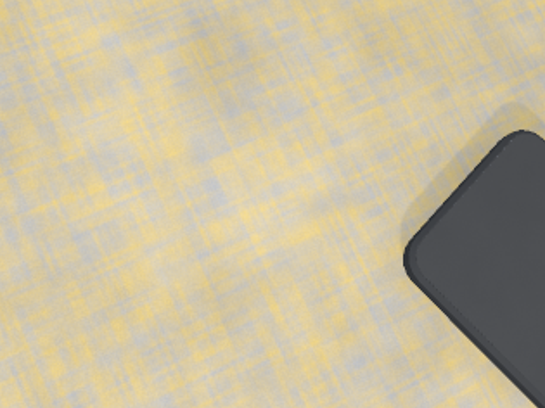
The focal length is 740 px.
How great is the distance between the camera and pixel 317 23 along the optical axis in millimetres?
272

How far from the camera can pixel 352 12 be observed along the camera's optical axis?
10.87 inches

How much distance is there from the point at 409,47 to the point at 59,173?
0.449 ft

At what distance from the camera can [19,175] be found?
9.26 inches

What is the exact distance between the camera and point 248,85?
260mm

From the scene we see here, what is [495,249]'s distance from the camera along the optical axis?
260 mm

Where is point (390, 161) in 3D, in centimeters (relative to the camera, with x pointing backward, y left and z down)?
(-26.7, -4.2, -1.5)

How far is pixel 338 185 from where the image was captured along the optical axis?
0.260 meters

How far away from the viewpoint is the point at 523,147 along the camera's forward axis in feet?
0.889

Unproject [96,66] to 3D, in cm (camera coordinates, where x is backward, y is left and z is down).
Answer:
(-24.9, 6.1, -4.7)

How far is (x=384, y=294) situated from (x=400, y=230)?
2.3 cm

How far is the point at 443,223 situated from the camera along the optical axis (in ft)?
0.845

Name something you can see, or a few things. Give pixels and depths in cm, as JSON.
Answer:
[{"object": "phone", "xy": [538, 267], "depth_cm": 26.2}]
